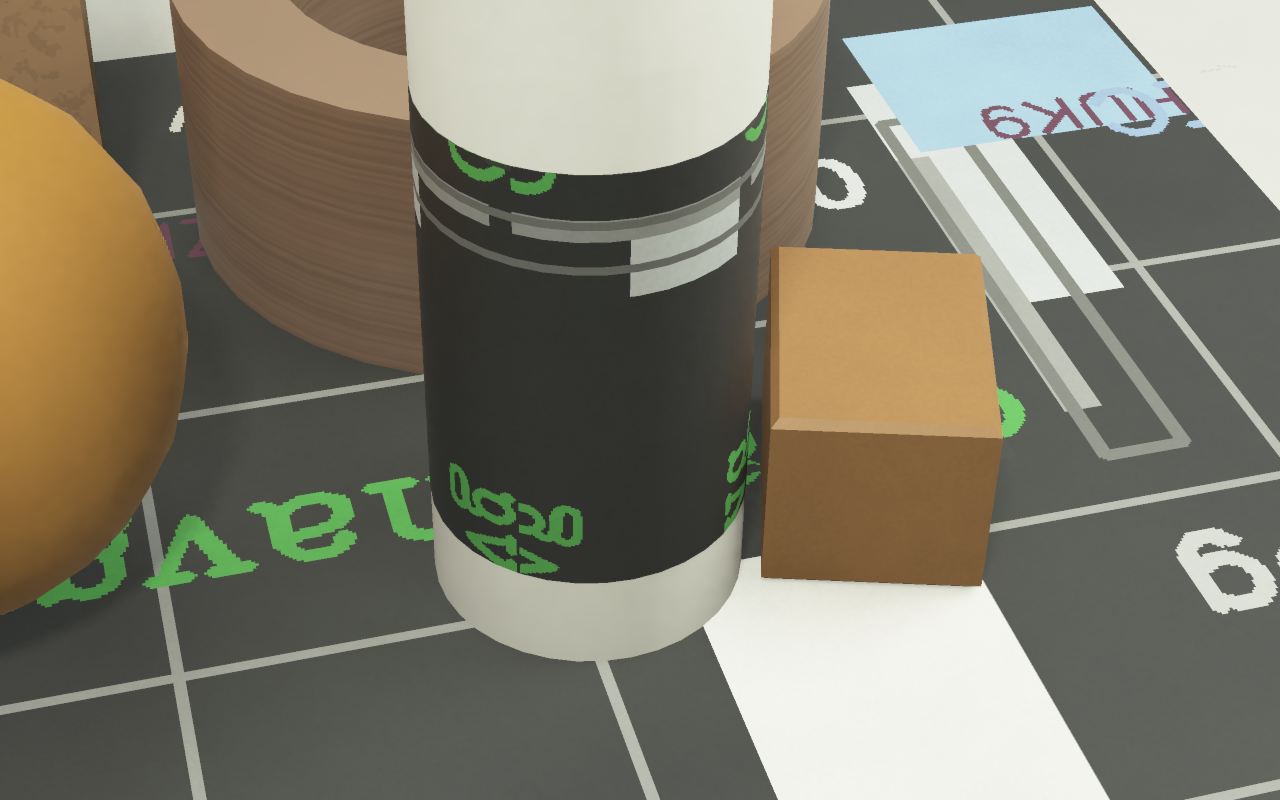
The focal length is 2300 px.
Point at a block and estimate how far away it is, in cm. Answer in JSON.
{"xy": [877, 418], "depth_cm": 31.7}
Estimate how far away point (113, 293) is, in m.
0.296
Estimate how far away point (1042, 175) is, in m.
0.421
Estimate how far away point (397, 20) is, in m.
0.428
